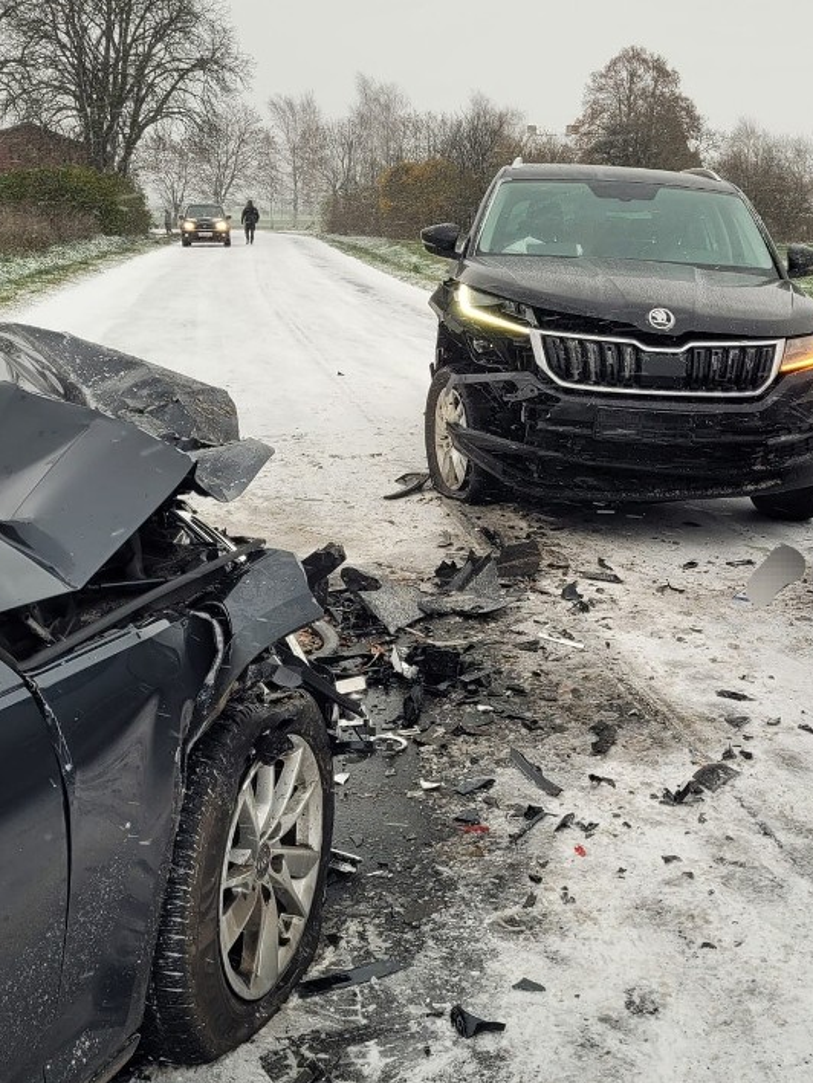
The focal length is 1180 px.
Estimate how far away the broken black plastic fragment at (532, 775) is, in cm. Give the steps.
Opposite edges: (510, 750), (559, 795)
Physical span: about 21.1 cm
Span in the image = sqrt((559 - 510)^2 + (795 - 750)^2) = 67 px
Depth = focal length * physical span / span in the image = 1180 * 21.1 / 67 = 371.6 cm
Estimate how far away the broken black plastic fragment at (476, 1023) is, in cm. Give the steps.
Opposite edges: (449, 1010), (503, 1031)
Physical span: about 12.6 cm
Span in the image = sqrt((503 - 449)^2 + (1031 - 1010)^2) = 58 px
Depth = focal length * physical span / span in the image = 1180 * 12.6 / 58 = 256.3 cm
